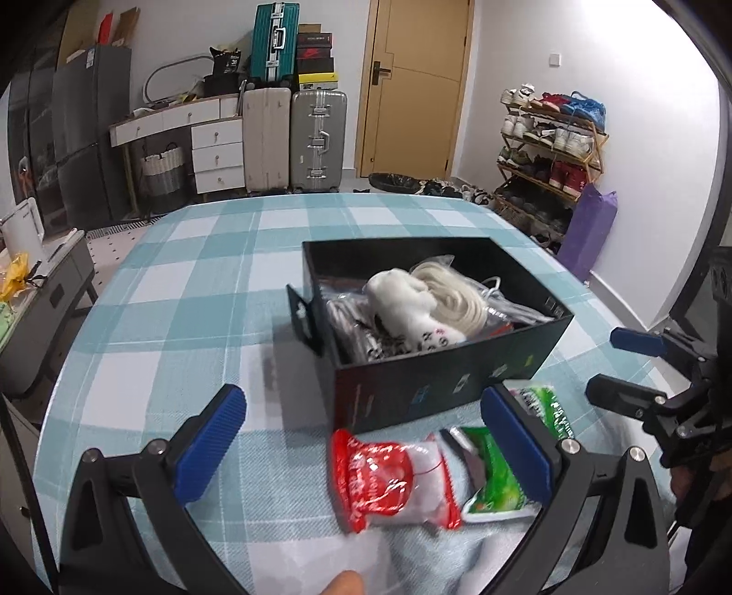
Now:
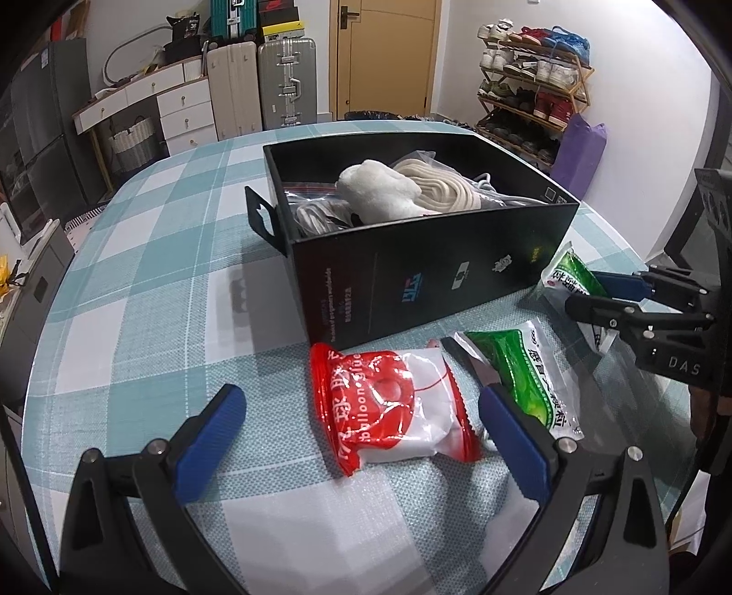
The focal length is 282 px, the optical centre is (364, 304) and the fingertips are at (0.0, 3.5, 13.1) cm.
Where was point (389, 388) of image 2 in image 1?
[395, 471]
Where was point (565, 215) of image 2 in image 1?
[558, 328]
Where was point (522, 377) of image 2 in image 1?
[502, 466]
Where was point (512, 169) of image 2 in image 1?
[520, 275]
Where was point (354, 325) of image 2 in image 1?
[371, 418]
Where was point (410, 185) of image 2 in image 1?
[428, 300]
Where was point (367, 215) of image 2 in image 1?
[389, 323]
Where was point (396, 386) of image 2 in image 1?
[400, 470]
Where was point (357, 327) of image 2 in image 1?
[372, 419]
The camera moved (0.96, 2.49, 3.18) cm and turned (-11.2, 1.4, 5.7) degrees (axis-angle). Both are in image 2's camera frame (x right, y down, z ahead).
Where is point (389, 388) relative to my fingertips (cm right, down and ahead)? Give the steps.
In image 1: (395, 471)
Lens distortion: too large to triangulate
Depth by eye ≈ 11.0 cm
Right of the camera = (x − centre x) × depth / focal length = (389 − 364) × 11.0 / 282 = 1.0 cm
Down from the camera = (y − centre y) × depth / focal length = (388 − 304) × 11.0 / 282 = 3.3 cm
From the fingertips = (right, down, depth) − fingertips = (1.0, 3.3, 11.0) − (0.0, 3.5, 13.1) = (1.0, -0.2, -2.1) cm
Between the fingers? yes
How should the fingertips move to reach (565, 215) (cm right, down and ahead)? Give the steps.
In image 1: (558, 328)
Lens distortion: too large to triangulate
Depth by eye ≈ 13.5 cm
Right of the camera ≈ 12.4 cm
Down from the camera ≈ -5.5 cm
From the fingertips = (right, down, depth) − fingertips = (12.4, -5.5, 13.5) − (0.0, 3.5, 13.1) = (12.4, -9.0, 0.4) cm
Between the fingers? no
